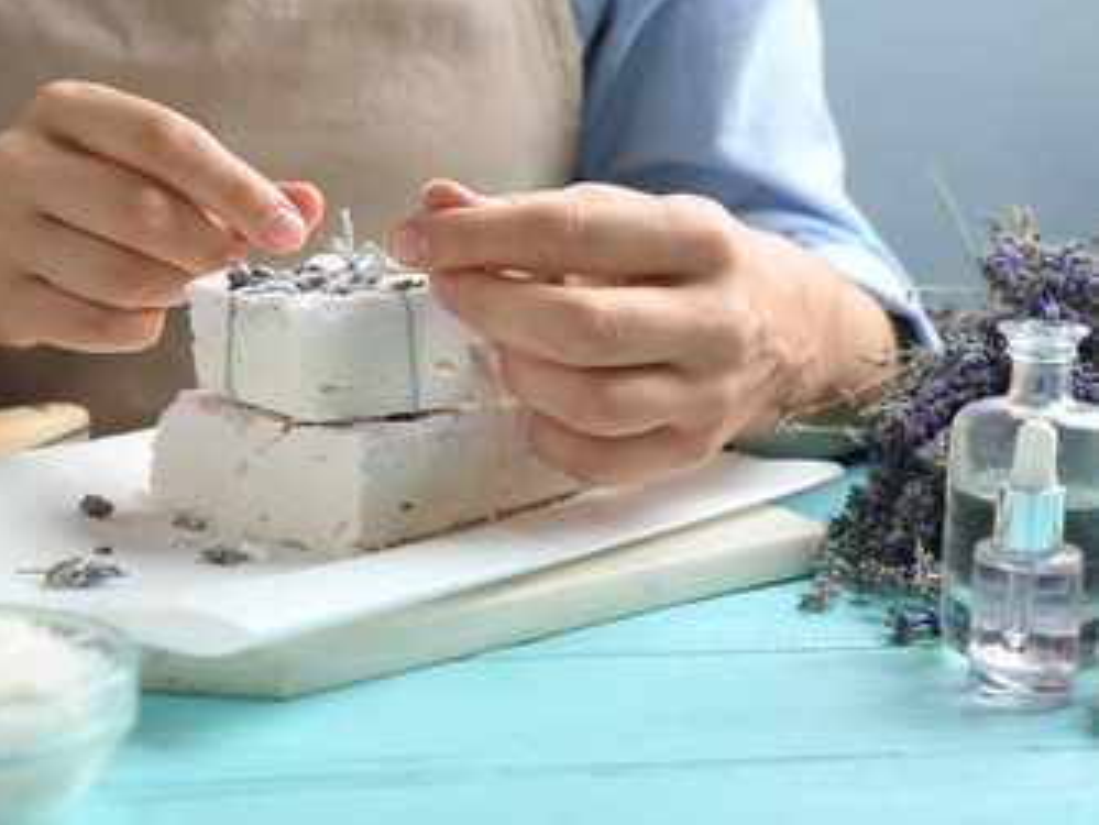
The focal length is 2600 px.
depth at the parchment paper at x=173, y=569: 90.5cm
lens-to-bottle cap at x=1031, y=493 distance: 80.4cm
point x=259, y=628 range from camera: 80.1cm
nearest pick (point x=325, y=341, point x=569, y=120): Point x=325, y=341
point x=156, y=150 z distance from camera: 94.8cm
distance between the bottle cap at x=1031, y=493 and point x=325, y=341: 25.7cm
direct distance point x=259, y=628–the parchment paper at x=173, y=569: 11.0cm
